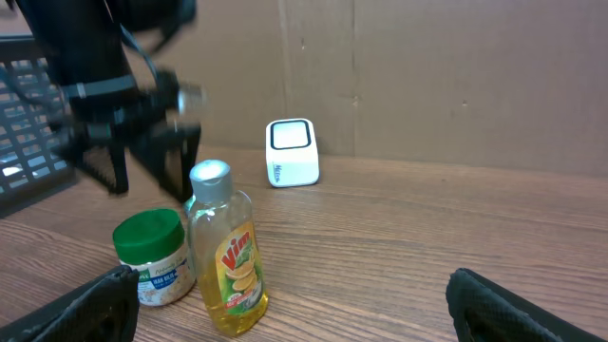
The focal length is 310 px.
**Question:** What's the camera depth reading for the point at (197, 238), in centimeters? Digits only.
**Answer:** 24.9

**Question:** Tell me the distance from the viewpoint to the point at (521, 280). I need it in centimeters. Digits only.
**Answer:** 32.0

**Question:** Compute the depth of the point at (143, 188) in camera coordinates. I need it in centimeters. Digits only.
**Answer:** 58.5

